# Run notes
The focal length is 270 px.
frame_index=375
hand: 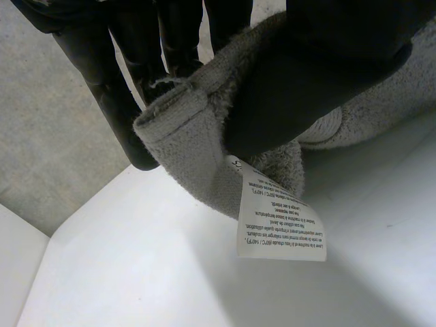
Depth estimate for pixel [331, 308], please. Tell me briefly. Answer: The photo places pixel [331, 308] at a depth of 15 cm.
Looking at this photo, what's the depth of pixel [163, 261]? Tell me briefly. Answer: The camera is separated from pixel [163, 261] by 28 cm.
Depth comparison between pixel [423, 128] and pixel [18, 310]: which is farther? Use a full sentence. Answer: Between pixel [423, 128] and pixel [18, 310], the greater distance from the camera belongs to pixel [18, 310].
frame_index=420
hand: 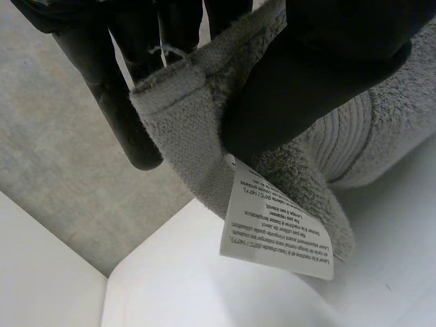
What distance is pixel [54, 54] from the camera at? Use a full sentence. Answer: As far as I can tell, pixel [54, 54] is 57 cm from the camera.
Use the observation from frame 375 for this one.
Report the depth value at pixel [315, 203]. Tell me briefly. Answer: In camera coordinates, pixel [315, 203] has a depth of 22 cm.
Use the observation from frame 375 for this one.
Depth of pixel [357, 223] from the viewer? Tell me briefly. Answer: The distance from the camera to pixel [357, 223] is 18 cm.
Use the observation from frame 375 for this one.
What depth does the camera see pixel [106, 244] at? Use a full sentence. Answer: From where the picture was taken, pixel [106, 244] is about 39 cm away.
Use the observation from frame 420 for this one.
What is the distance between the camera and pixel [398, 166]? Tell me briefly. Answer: The camera is separated from pixel [398, 166] by 38 cm.
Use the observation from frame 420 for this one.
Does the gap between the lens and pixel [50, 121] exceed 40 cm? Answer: yes
